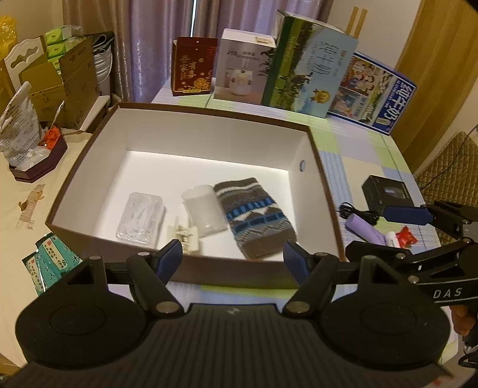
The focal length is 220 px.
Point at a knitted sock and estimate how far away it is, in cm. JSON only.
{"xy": [261, 229], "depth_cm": 32.9}
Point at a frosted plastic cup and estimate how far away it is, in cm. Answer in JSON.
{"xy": [201, 202], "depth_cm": 35.1}
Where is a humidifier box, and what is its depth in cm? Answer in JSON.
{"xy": [246, 54], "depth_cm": 47.3}
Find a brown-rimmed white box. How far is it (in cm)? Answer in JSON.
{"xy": [150, 148], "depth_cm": 41.1}
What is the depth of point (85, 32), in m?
1.065
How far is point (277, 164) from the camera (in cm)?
43.8
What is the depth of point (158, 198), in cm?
33.2
